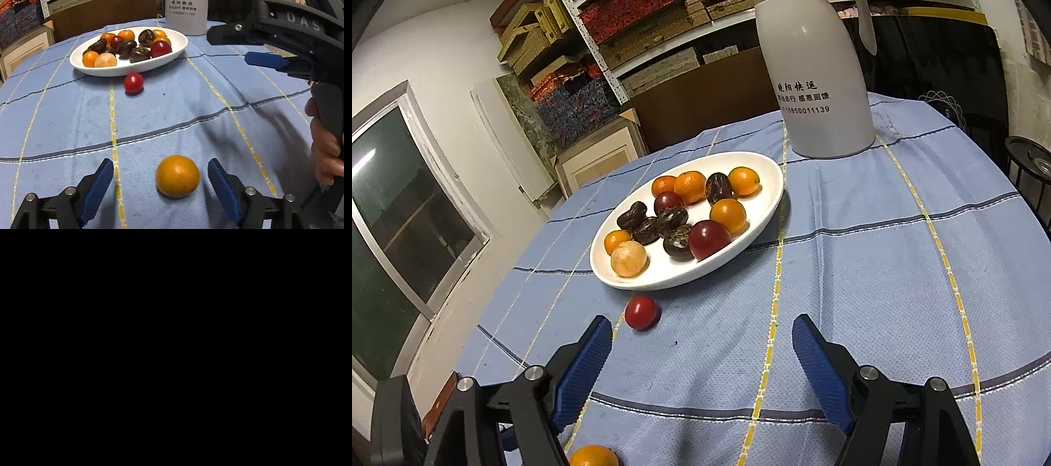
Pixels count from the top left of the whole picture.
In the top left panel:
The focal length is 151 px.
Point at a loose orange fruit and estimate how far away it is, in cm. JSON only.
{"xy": [178, 176], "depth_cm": 10.6}
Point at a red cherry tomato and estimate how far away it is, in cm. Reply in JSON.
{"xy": [133, 82], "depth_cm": 20.4}
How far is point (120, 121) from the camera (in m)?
0.19
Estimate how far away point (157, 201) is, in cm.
12.3
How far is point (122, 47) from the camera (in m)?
0.26
